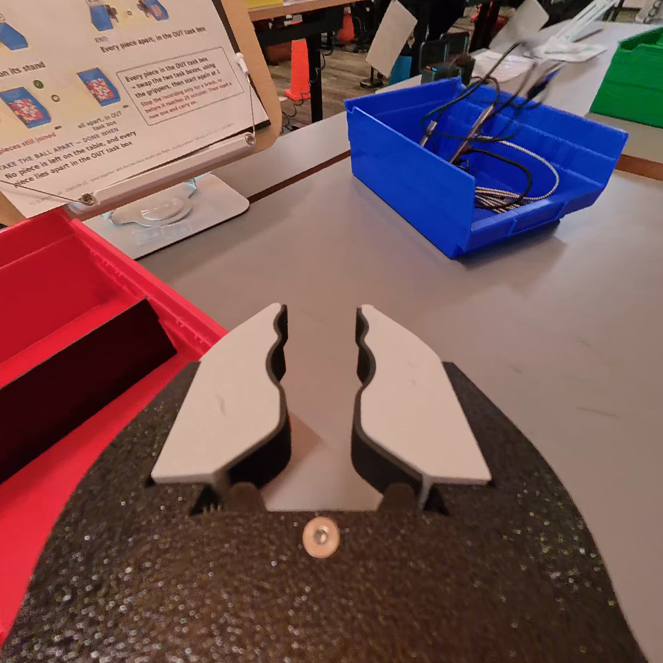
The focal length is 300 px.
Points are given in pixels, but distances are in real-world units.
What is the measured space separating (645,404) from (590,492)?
0.10 meters

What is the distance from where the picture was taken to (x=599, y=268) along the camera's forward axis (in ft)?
1.16

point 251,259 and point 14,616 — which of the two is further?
point 251,259

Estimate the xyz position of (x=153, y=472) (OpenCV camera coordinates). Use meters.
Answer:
(-0.037, 0.030, 0.061)

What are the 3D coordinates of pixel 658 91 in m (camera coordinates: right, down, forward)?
(0.563, -0.413, 0.535)

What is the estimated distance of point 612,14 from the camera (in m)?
2.09

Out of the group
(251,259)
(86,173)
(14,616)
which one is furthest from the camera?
(251,259)

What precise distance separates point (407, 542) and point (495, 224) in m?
0.36

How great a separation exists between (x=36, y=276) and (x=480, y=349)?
43.2 centimetres

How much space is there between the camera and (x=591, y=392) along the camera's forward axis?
10.26 inches

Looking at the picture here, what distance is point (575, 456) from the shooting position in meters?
0.23

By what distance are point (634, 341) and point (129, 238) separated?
1.968 feet

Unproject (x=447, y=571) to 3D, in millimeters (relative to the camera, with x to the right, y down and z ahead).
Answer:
(17, 37, 46)

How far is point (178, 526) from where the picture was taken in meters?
0.05

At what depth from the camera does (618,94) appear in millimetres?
571

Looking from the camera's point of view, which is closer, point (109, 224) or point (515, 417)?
point (515, 417)

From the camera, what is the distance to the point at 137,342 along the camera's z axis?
24.8 centimetres

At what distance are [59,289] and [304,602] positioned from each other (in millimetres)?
384

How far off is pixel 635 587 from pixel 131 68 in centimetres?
56.8

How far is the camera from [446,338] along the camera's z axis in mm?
299

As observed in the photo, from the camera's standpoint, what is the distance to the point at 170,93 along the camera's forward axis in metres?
0.31

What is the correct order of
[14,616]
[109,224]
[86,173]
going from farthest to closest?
[109,224] → [86,173] → [14,616]

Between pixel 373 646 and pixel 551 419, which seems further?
pixel 551 419
